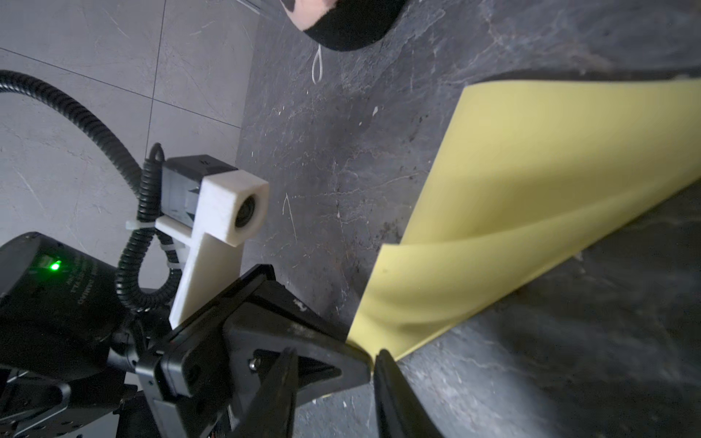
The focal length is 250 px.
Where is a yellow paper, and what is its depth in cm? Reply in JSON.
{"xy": [558, 158], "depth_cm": 8.6}
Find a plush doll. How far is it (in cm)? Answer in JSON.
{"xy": [344, 25], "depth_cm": 15.0}
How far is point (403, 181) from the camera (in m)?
0.148
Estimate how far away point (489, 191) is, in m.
0.104
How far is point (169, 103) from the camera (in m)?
0.558
